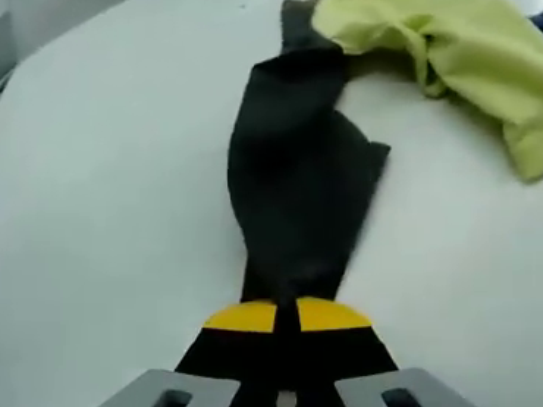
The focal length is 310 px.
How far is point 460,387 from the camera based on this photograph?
9.3cm

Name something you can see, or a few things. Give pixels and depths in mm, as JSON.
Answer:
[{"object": "round white table", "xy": [72, 216], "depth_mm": 192}]

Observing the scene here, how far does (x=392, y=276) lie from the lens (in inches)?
5.13

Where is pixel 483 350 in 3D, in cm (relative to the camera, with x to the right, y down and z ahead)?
(8.7, 6.6, 9.9)

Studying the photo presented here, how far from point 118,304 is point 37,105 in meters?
0.379

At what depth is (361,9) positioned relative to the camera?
256mm

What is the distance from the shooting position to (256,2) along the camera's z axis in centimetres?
39.7

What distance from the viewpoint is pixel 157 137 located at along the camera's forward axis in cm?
22.6

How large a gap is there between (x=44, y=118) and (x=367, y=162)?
0.377m

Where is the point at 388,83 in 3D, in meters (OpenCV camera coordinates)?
(0.090, -0.090, 0.214)

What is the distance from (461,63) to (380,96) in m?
0.066

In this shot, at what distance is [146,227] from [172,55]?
0.242 metres

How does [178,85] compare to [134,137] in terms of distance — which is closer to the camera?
[134,137]

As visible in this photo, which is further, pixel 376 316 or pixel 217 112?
pixel 217 112

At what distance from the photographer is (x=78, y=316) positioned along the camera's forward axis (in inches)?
5.67

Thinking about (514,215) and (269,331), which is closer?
(269,331)

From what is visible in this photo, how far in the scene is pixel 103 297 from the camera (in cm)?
15.0

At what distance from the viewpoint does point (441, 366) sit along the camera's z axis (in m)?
0.101
